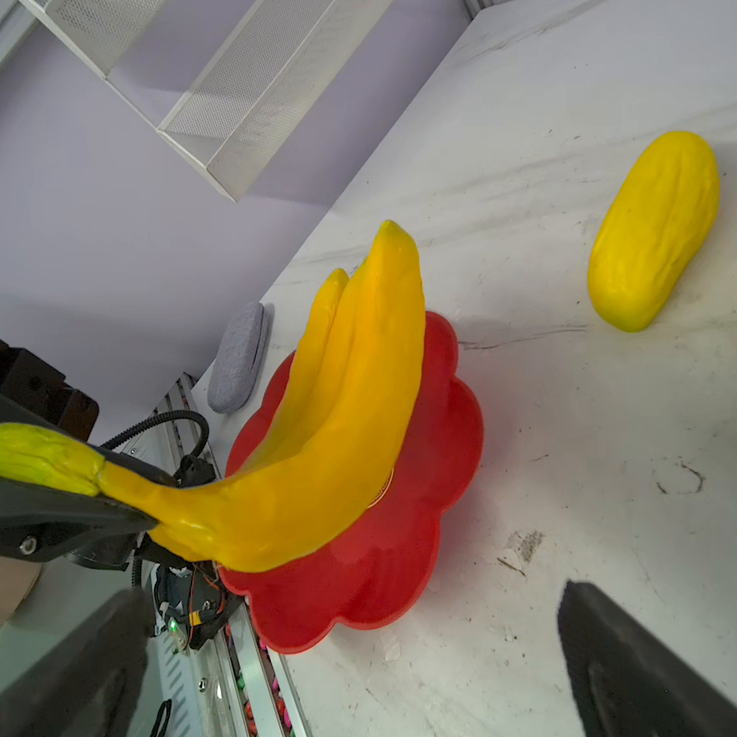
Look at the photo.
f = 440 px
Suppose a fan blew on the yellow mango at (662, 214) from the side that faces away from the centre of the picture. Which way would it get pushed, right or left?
left
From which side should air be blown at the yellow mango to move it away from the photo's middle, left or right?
left
